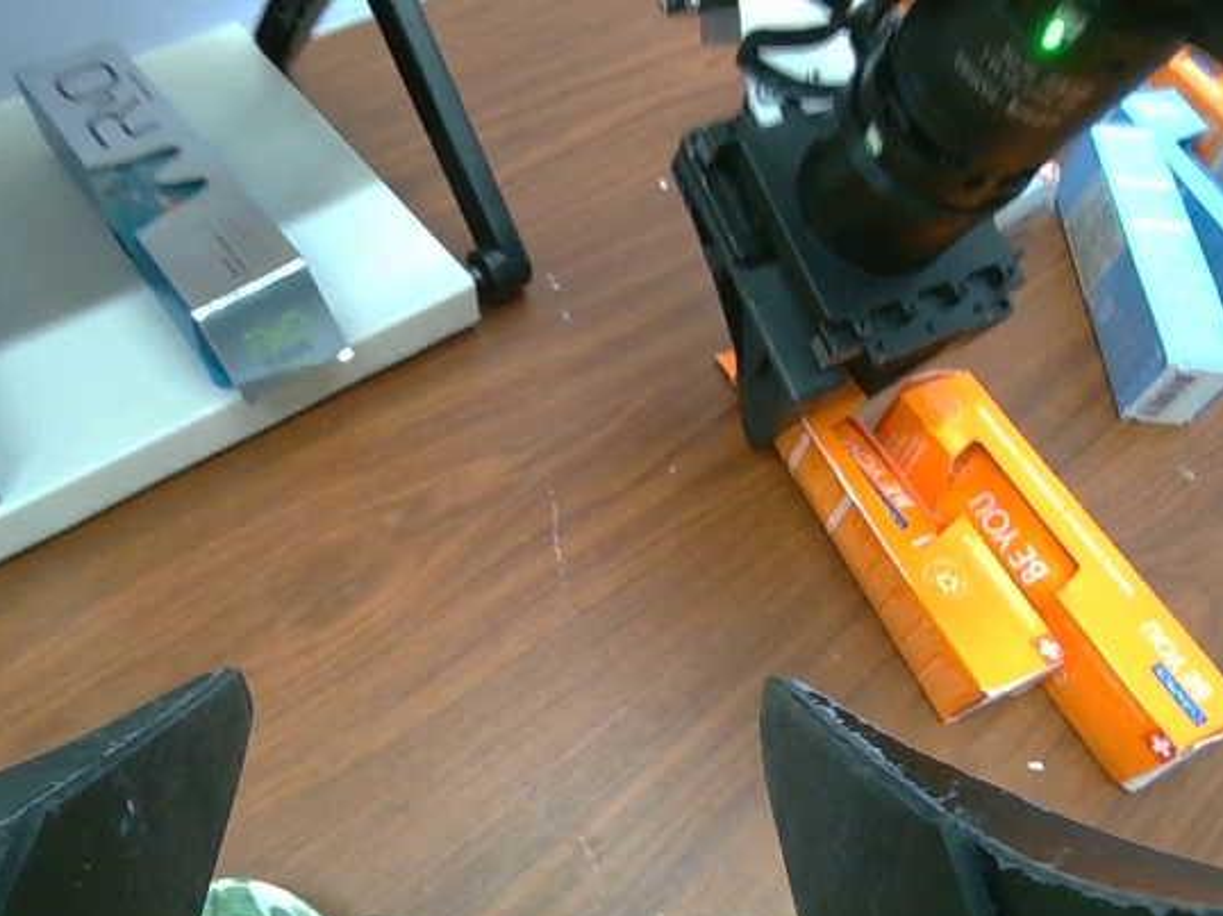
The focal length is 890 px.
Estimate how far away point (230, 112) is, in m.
0.441
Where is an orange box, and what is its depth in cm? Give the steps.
Position in the image: (1140, 692)
Endpoints: (895, 400), (1190, 752)
Span in the image = √((1190 - 895)² + (752 - 400)²) = 459 px
Real span ≈ 15.7 cm
Distance = focal length · real span / span in the image = 890 · 15.7 / 459 = 30.4 cm
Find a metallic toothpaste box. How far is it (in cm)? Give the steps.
Position in the image: (235, 285)
Endpoints: (128, 253), (234, 179)
Span in the image = √((234 - 128)² + (253 - 179)²) = 129 px
Real span ≈ 5.2 cm
Distance = focal length · real span / span in the image = 890 · 5.2 / 129 = 35.9 cm
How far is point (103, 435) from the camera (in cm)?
34.1
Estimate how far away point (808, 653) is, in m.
0.332
